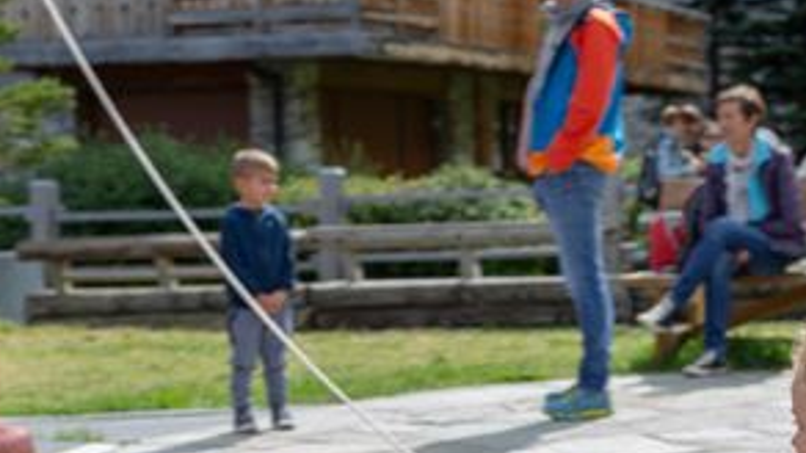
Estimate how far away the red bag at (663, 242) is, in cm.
1341.4
